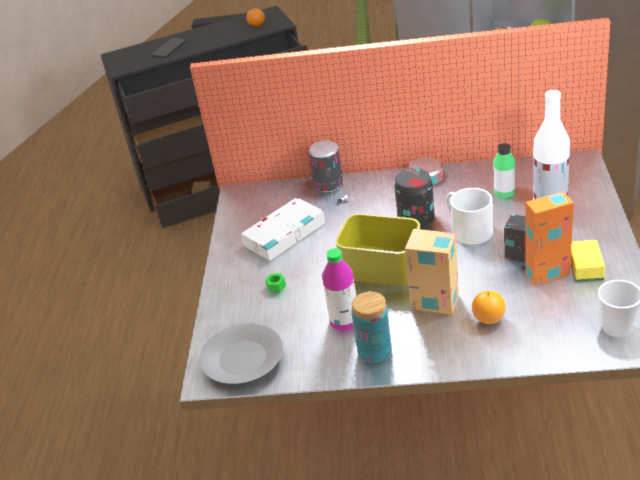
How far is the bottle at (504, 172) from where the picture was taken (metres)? Roughly 2.12 m.
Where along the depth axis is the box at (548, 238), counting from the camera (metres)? Roughly 1.84 m.
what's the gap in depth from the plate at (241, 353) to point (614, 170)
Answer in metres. Roughly 1.19 m.
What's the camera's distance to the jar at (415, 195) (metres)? Roughly 2.05 m.
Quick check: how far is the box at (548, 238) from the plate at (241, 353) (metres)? Roughly 0.66 m.
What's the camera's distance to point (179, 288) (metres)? Roughly 3.24 m.
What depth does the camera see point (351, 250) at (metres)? Roughly 1.94 m.
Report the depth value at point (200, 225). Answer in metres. Roughly 3.52 m.
